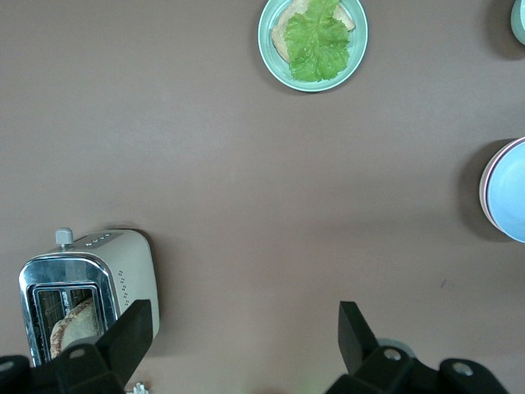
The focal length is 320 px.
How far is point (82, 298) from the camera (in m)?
0.52
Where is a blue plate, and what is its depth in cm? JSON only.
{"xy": [505, 189], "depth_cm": 60.8}
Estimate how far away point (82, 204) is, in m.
0.65
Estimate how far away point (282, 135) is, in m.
0.62
